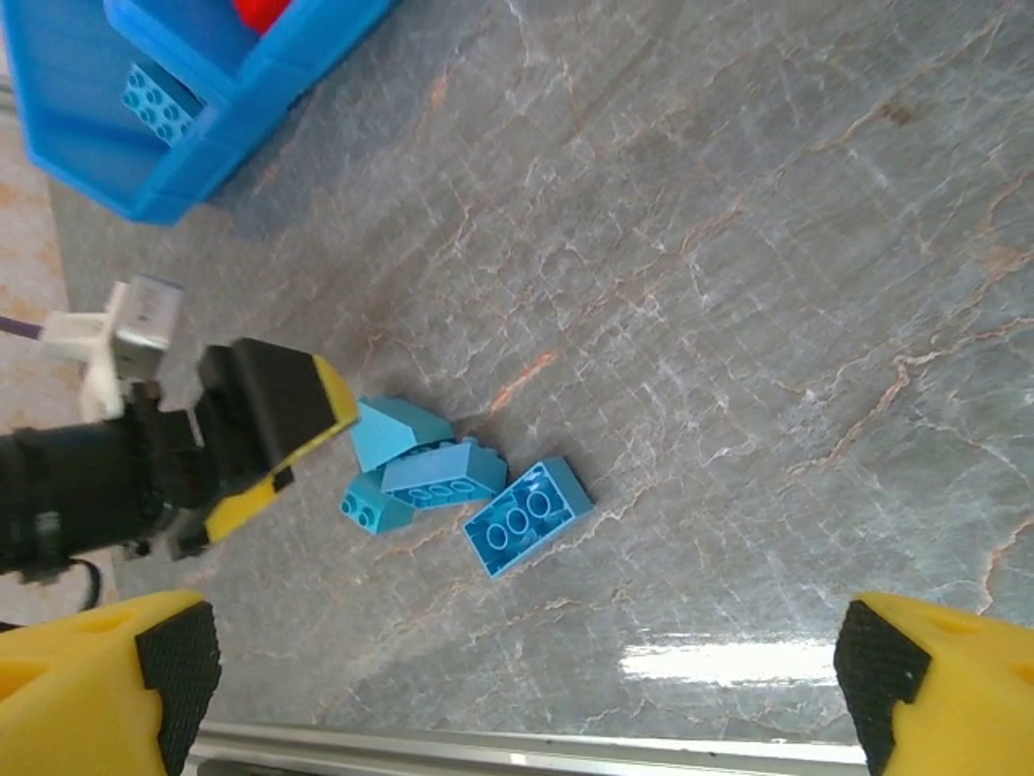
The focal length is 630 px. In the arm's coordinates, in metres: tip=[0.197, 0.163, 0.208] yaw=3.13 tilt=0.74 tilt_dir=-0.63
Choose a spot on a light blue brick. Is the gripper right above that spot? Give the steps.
Light blue brick: at (393, 427)
Spot straight below the gripper: (821, 451)
Offset right in the picture ~ -0.208 m
Offset up in the picture ~ -0.001 m
Picture right, in the arm's axes = (cos(yaw), sin(yaw)) = (cos(3.13), sin(3.13)) = (-1.000, 0.012)
Picture up, in the arm's axes = (-sin(yaw), cos(yaw)) = (-0.012, -1.000)
Move = offset right * picture right + offset up * picture up = -0.208 * (-1.000, 0.012) + (-0.001) * (-0.012, -1.000) = (0.208, -0.001) m
Target = tip + move = (0.197, 0.163) + (0.208, -0.001) = (0.405, 0.162) m
Distance to move = sqrt(0.208**2 + (-0.001)**2) = 0.208 m
Lined up (within 0.02 m)? 0.208 >= 0.02, so no
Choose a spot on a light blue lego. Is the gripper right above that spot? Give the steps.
Light blue lego: at (543, 501)
Spot straight below the gripper: (821, 451)
Offset right in the picture ~ -0.122 m
Offset up in the picture ~ -0.034 m
Picture right, in the arm's axes = (cos(yaw), sin(yaw)) = (cos(3.13), sin(3.13)) = (-1.000, 0.012)
Picture up, in the arm's axes = (-sin(yaw), cos(yaw)) = (-0.012, -1.000)
Move = offset right * picture right + offset up * picture up = -0.122 * (-1.000, 0.012) + (-0.034) * (-0.012, -1.000) = (0.122, 0.033) m
Target = tip + move = (0.197, 0.163) + (0.122, 0.033) = (0.319, 0.196) m
Distance to move = sqrt(0.122**2 + 0.033**2) = 0.126 m
Lined up (within 0.02 m)? 0.126 >= 0.02, so no
